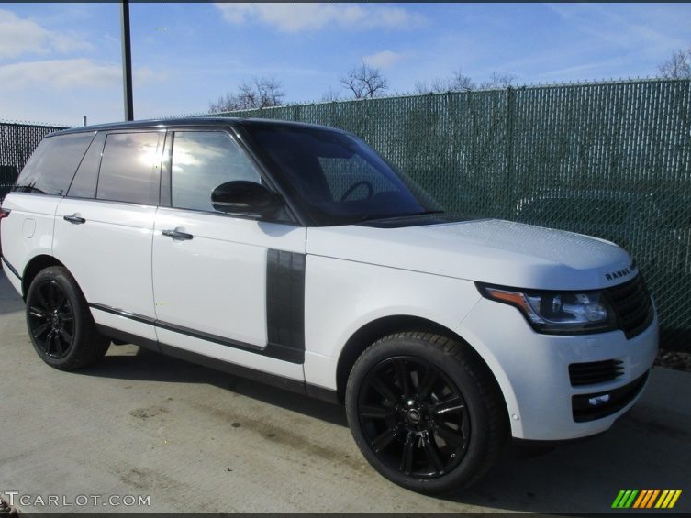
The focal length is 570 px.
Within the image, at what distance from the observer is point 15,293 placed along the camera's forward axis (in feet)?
24.9

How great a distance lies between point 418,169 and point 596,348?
16.0 ft

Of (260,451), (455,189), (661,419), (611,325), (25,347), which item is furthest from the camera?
(455,189)

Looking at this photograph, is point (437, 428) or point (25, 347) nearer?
point (437, 428)

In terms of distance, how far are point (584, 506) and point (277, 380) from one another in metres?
1.74

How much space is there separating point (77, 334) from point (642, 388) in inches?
152

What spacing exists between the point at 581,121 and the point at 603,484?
4.04m

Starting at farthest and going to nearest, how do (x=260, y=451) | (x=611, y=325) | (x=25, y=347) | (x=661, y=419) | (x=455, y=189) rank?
(x=455, y=189) > (x=25, y=347) > (x=661, y=419) > (x=260, y=451) > (x=611, y=325)

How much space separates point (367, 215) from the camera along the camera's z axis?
3.46m

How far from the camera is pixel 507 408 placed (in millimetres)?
2599

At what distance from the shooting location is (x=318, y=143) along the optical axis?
12.8 ft

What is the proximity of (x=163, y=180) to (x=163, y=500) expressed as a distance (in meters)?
2.04

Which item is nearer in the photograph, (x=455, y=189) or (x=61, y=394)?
(x=61, y=394)

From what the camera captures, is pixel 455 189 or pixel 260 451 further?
pixel 455 189

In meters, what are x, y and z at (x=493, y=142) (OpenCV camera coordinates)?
(1.69, -1.34, 6.58)

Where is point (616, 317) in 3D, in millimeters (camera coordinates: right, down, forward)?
(1275, 277, 2713)

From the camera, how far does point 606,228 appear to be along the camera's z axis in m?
5.84

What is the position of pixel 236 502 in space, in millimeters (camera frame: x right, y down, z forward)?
(-538, 1202, 2820)

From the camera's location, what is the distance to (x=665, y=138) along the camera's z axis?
217 inches

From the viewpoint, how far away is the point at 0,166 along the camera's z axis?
10158 mm

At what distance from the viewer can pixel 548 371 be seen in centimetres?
251

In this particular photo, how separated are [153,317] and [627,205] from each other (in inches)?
181

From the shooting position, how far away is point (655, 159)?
5557 millimetres
